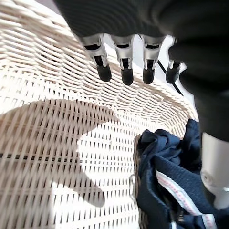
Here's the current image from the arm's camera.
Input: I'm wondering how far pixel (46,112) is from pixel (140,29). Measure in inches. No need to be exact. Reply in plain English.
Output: It's about 5 in.
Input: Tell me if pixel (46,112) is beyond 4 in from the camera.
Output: yes
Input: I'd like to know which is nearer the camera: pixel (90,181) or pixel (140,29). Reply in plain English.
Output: That's pixel (140,29).
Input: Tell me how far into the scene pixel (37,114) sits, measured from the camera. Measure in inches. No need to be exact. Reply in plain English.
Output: It's roughly 6 in from the lens.
